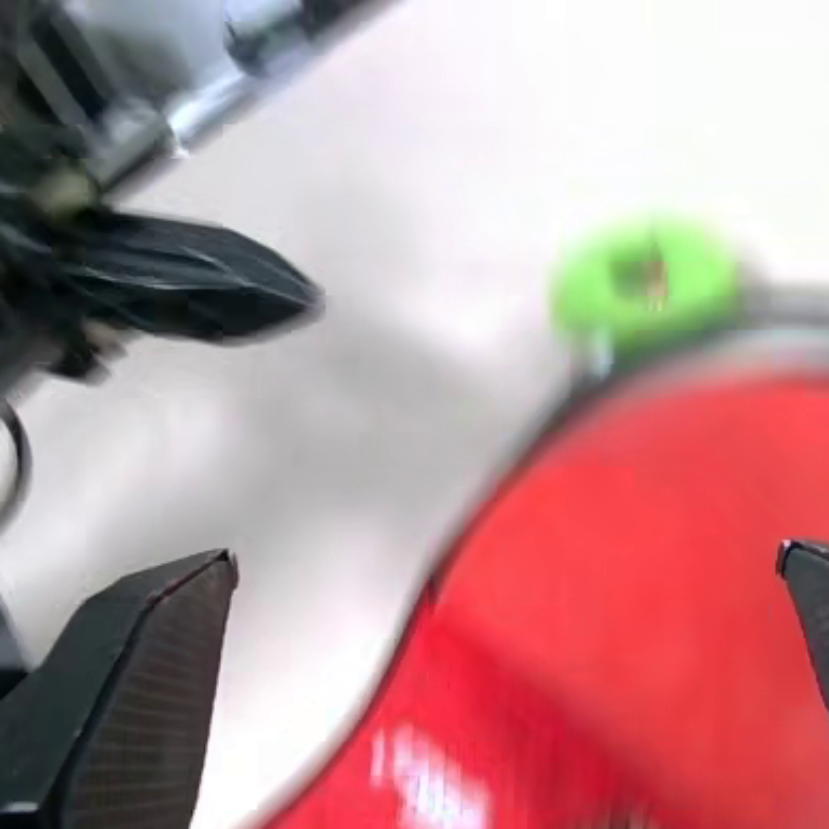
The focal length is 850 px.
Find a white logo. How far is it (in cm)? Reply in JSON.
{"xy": [444, 806], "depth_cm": 20.4}
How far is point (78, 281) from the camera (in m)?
0.217
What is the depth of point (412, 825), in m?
0.204
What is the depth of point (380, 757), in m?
0.216
